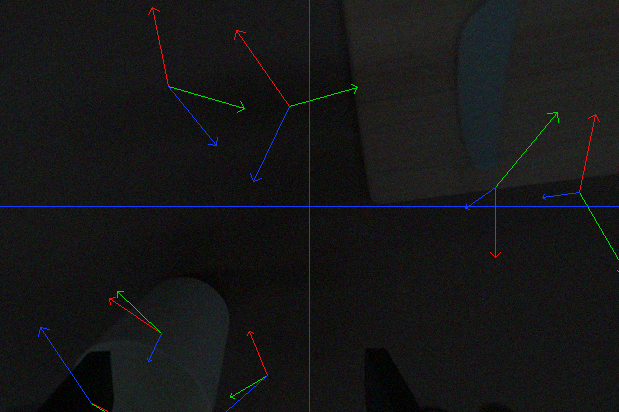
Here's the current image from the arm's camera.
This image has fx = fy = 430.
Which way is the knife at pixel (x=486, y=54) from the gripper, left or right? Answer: right
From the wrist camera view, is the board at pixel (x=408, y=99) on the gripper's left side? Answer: no
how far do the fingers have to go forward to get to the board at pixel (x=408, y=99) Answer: 6.2 centimeters
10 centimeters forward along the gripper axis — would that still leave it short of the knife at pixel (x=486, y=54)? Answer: no
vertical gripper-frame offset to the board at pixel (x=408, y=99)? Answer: up: 10.4 centimeters
